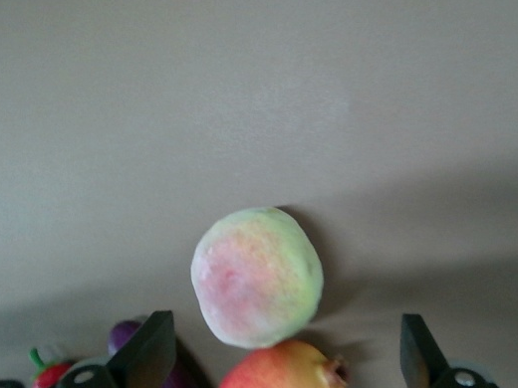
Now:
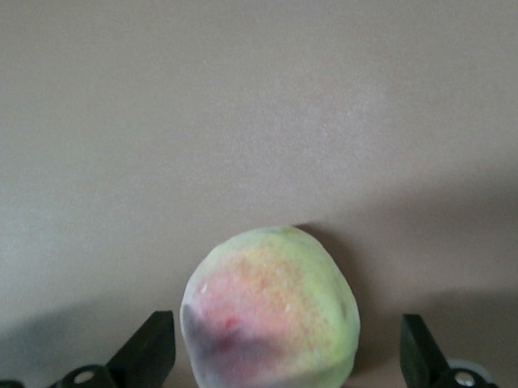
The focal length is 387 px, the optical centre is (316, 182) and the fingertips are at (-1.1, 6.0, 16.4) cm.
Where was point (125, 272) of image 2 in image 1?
[142, 239]
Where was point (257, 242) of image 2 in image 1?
[248, 219]
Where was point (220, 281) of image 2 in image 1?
[222, 245]
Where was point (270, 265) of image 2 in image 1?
[257, 235]
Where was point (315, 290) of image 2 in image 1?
[289, 253]
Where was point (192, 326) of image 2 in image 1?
[201, 277]
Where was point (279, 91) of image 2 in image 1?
[267, 101]
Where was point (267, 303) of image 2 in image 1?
[255, 261]
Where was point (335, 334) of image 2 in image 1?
[302, 284]
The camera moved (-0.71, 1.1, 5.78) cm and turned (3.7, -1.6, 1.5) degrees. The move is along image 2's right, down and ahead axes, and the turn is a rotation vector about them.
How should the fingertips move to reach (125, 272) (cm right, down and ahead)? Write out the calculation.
In image 1: (142, 239)
Lens distortion: small
With the camera's turn undone = (142, 239) rotated by (-3.7, 1.6, -1.5) degrees = (155, 268)
Shift in x = 155 - 125 = 30 px
Pixels from centre = 155 - 316 = -161 px
Depth = (focal length * move right - pixels from centre * move ahead) / shift = (387 * (-0.71) - (-161) * 5.78) / 30 = (-274.77 - (-930.58)) / 30 = 655.81 / 30 = 21.9 cm
Right of the camera = (x - centre x) * depth / focal length = (125 - 316) * 21.9 / 387 = -10.8 cm
Down from the camera = (y - centre y) * depth / focal length = (272 - 182) * 21.9 / 387 = 5.1 cm
From the fingertips = (right, down, depth) - fingertips = (-10.8, 5.1, 21.9) - (-1.1, 6.0, 16.4) = (-9.7, -0.9, 5.5) cm
Between the fingers? no
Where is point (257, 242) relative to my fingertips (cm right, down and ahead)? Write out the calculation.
In image 1: (248, 219)
Lens distortion: small
With the camera's turn undone = (248, 219) rotated by (-3.7, 1.6, -1.5) degrees = (260, 246)
Shift in y = 246 - 242 = 4 px, too small to triangulate
Depth by eye ≈ 15.9 cm
Right of the camera = (x - centre x) * depth / focal length = (257 - 316) * 15.9 / 387 = -2.4 cm
Down from the camera = (y - centre y) * depth / focal length = (242 - 182) * 15.9 / 387 = 2.5 cm
From the fingertips = (right, down, depth) - fingertips = (-2.4, 2.5, 15.9) - (-1.1, 6.0, 16.4) = (-1.3, -3.5, -0.5) cm
Between the fingers? no
